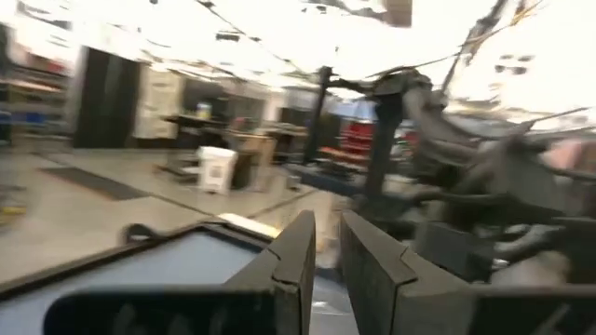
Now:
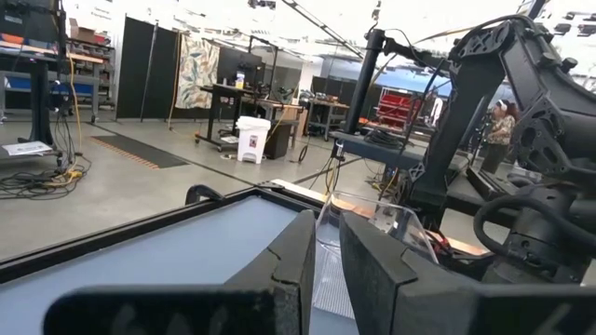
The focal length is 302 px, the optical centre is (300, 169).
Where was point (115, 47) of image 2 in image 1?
[72, 76]
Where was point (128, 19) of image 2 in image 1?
[88, 48]
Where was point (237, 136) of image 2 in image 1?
[198, 166]
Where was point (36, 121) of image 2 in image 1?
out of view
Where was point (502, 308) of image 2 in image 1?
on the gripper
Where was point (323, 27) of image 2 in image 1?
[286, 61]
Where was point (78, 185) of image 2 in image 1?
[18, 223]
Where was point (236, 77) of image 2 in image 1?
[197, 107]
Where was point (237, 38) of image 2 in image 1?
[202, 69]
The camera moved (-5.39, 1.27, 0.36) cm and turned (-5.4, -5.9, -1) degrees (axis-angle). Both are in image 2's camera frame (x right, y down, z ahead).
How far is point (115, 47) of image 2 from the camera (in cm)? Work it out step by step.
In image 1: (72, 76)
Lens distortion: small
With the camera's turn undone = (72, 76) rotated by (5.4, 5.9, 1) degrees = (113, 48)
Parallax in x = 113 - 115 = -2 px, too small to triangulate
Depth ≈ 450.7 cm
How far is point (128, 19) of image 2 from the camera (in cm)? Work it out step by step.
In image 1: (88, 48)
Lens distortion: small
With the camera's turn undone = (88, 48) rotated by (5.4, 5.9, 1) degrees = (126, 19)
Parallax in x = 126 - 128 = -2 px, too small to triangulate
Depth ≈ 438.2 cm
